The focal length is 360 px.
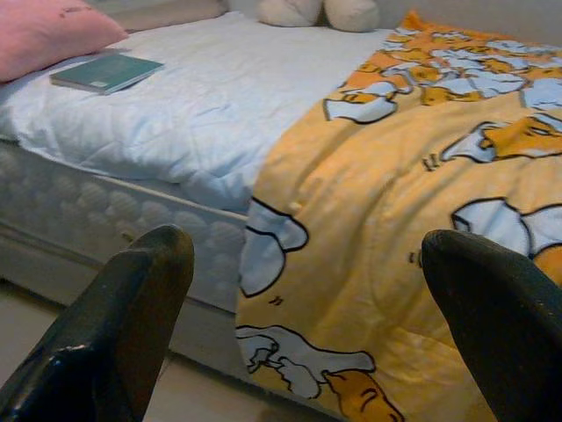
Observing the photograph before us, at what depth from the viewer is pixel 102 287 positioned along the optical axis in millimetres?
65

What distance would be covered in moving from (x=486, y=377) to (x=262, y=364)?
59.9 cm

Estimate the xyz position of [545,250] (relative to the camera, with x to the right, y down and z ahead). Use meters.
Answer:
(0.290, 0.046, 0.391)

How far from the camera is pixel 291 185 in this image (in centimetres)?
49.9

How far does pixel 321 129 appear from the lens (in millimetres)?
551

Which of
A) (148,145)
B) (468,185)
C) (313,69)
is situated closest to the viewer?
(468,185)

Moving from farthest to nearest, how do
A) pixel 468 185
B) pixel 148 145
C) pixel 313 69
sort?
pixel 313 69 > pixel 148 145 > pixel 468 185

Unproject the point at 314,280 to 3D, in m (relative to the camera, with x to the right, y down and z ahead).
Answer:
(0.044, 0.100, 0.493)

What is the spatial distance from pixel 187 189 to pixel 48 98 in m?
0.377

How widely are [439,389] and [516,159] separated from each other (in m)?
0.315

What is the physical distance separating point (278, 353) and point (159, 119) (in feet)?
1.482

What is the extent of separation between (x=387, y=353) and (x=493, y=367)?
0.445 meters

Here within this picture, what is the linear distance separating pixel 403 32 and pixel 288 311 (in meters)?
1.196

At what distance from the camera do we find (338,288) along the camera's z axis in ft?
1.580

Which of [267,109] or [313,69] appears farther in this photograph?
[313,69]

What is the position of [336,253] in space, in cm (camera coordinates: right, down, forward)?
(7.1, 5.9, 46.6)

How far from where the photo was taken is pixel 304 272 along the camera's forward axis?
0.494 meters

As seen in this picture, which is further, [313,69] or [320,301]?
[313,69]

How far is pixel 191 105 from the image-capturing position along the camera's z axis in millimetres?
674

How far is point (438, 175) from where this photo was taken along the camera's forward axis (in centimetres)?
45.3

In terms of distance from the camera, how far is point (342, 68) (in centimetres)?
89.9

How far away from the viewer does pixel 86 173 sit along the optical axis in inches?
24.69

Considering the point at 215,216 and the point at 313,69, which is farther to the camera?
the point at 313,69
